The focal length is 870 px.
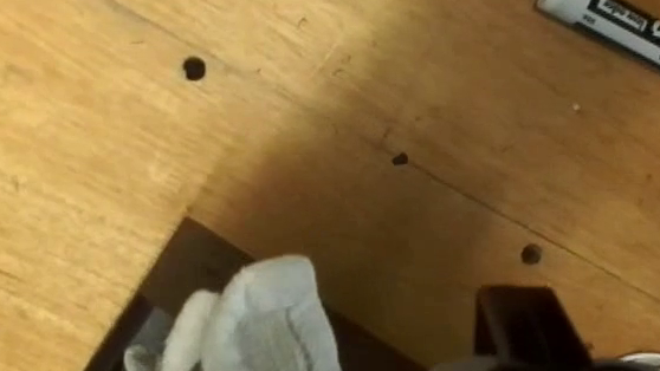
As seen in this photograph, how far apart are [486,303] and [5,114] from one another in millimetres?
247

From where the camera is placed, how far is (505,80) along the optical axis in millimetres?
356

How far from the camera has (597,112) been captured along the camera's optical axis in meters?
0.360

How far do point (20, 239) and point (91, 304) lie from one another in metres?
0.038

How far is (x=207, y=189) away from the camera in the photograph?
1.160ft

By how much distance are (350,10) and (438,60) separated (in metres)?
0.041

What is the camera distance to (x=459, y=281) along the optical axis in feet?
1.196

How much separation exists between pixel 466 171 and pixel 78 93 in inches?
6.24

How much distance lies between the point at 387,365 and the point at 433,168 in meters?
0.084

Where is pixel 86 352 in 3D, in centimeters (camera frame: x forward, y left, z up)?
(35.8, 10.0, -6.9)

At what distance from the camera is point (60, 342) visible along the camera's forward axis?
1.170 feet

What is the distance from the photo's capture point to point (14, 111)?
345 millimetres

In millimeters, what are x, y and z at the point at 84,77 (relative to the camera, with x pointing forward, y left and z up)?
(346, 96, 42)

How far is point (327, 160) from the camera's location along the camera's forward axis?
1.165 feet

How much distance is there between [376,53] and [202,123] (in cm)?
7.5

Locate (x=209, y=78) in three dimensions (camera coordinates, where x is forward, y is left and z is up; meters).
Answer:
(0.349, 0.047, 0.042)

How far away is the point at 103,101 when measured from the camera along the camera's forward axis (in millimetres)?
347

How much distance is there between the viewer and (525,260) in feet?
1.199
